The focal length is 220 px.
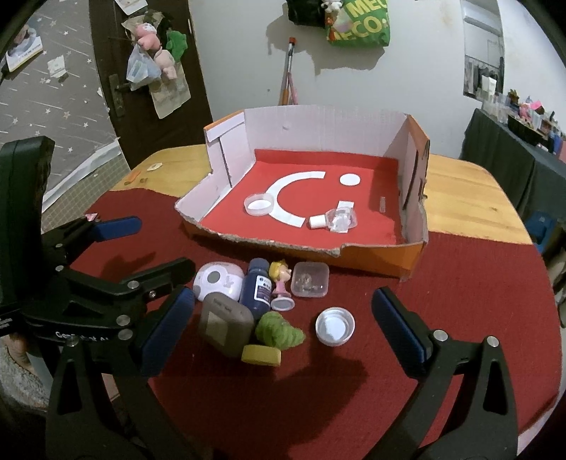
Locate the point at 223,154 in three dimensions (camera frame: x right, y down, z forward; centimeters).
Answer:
(-8.8, -11.1, 31.8)

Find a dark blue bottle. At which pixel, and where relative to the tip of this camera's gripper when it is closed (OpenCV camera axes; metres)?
(257, 284), offset (-0.020, 0.013, 0.054)

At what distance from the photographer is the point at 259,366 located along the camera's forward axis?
0.15 m

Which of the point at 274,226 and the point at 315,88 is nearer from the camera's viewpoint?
the point at 274,226

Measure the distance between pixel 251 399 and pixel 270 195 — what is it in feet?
0.80

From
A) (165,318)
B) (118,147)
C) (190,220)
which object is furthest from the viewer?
(118,147)

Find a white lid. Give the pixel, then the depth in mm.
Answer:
(334, 325), 162 mm

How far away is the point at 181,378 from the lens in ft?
0.47

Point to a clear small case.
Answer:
(311,280)

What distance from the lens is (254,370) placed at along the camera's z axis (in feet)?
0.49

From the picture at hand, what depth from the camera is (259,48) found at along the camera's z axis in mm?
1066

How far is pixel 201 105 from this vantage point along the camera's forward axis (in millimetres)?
1414

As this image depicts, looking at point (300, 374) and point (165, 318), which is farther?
point (300, 374)

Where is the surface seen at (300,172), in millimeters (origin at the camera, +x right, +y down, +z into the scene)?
(33, -89, 354)

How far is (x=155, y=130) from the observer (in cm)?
111.4

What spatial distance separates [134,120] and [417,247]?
54.63 inches

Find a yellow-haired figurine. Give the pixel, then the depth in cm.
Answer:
(280, 280), 19.8 cm

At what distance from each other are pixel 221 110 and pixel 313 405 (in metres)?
1.83

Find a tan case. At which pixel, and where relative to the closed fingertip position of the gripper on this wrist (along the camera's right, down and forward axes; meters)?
(224, 323), offset (-0.043, 0.037, 0.022)

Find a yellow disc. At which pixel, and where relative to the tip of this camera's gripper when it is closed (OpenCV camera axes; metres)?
(261,355), offset (-0.014, 0.054, 0.006)

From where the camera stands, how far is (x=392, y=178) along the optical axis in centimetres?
30.5

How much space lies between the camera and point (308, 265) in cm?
20.3

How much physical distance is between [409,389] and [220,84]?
5.957 ft
